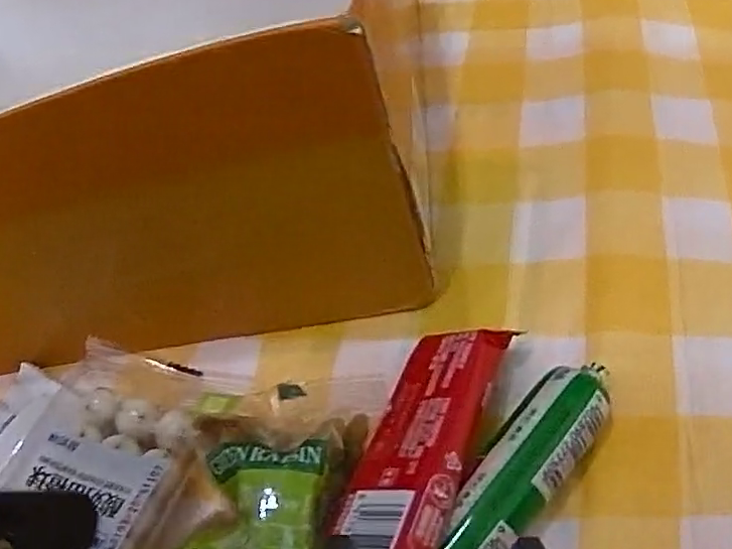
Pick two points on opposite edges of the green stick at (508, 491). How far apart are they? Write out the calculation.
Actual span ≈ 2.0 cm
Edge pixels: (477, 468), (538, 513)
Span in pixels = √((538 - 477)² + (513 - 468)²) = 76 px
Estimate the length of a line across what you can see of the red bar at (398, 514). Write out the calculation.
Actual span ≈ 2.7 cm
Edge pixels: (345, 497), (444, 530)
Span in pixels = √((444 - 345)² + (530 - 497)²) = 104 px
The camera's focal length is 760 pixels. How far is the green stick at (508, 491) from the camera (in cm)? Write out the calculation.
Distance = focal length · actual span / span in pixels = 760 · 2.0 / 76 = 20.0 cm
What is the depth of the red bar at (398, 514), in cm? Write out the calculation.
Distance = focal length · actual span / span in pixels = 760 · 2.7 / 104 = 19.7 cm
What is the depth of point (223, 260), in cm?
22.8
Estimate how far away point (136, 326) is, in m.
0.254
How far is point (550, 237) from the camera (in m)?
0.263
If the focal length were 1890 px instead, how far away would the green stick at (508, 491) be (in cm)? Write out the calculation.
Distance = focal length · actual span / span in pixels = 1890 · 2.0 / 76 = 49.7 cm
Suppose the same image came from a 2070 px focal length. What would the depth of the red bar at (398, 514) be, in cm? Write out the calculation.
Distance = focal length · actual span / span in pixels = 2070 · 2.7 / 104 = 53.7 cm
